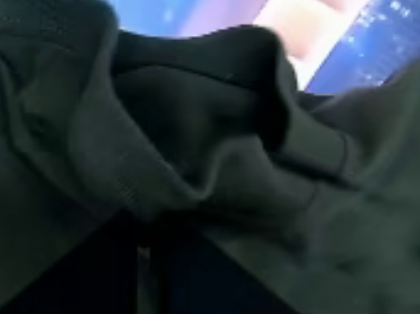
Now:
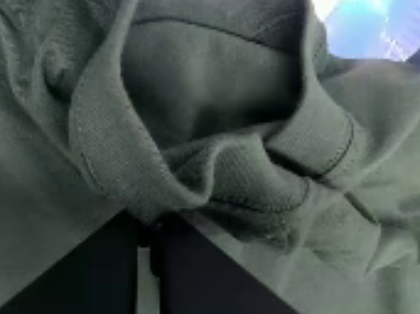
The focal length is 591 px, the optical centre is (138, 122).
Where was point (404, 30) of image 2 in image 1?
[371, 66]
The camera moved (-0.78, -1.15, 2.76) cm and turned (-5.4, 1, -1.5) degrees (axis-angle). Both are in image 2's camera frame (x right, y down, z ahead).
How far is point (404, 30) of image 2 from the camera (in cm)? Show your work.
In image 1: (371, 66)
Lens distortion: small
Corrected for the turn = (371, 66) rotated by (5.4, -1, 1.5) degrees = (364, 16)
Shift in x = 364 - 404 = -40 px
Pixels from centre = 364 - 138 = 226 px
Depth = (focal length * move right - pixels from centre * move ahead) / shift = (591 * (-0.78) - 226 * 2.76) / (-40) = (-460.98 - 623.76) / (-40) = -1084.74 / (-40) = 27.1 cm
